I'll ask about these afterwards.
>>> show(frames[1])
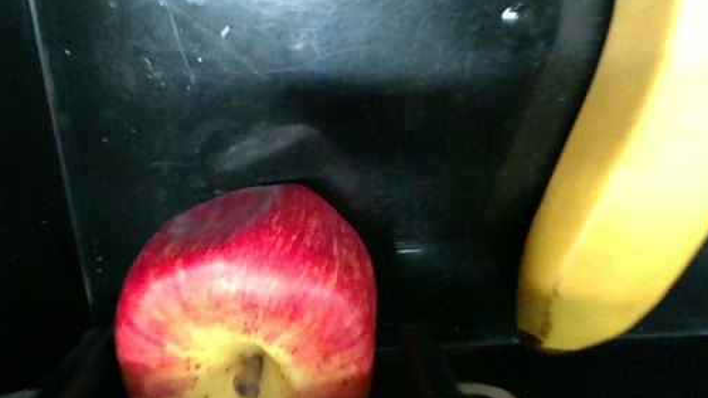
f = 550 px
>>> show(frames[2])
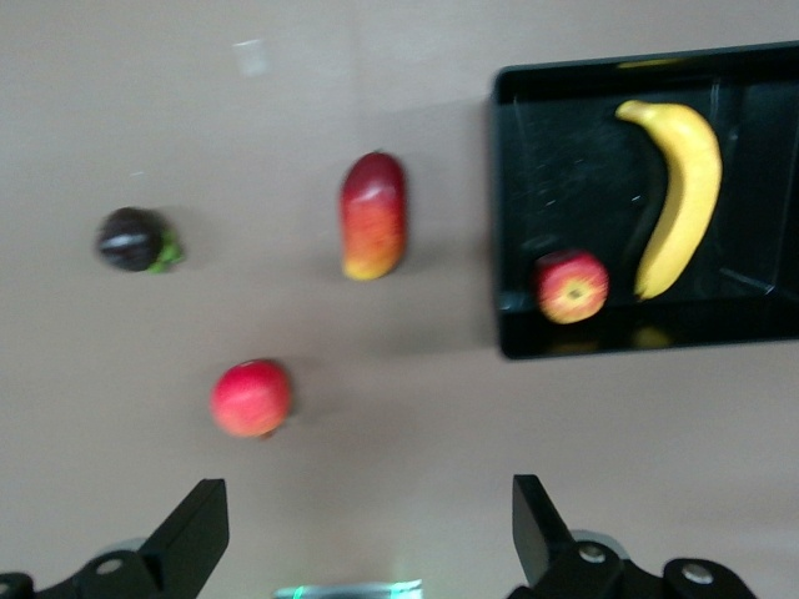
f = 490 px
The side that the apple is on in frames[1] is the left.
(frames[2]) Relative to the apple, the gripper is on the left.
